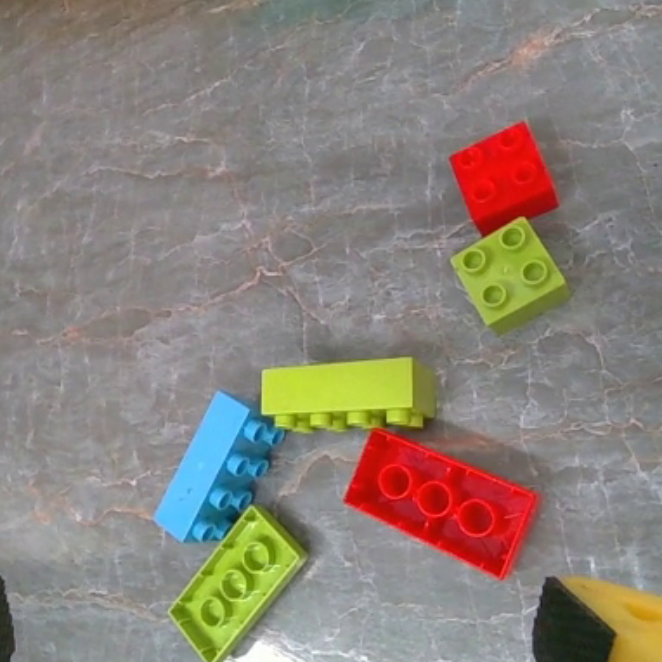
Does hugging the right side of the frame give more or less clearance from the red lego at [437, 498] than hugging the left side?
less
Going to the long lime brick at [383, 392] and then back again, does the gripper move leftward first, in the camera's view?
no
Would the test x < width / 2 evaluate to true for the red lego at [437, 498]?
no
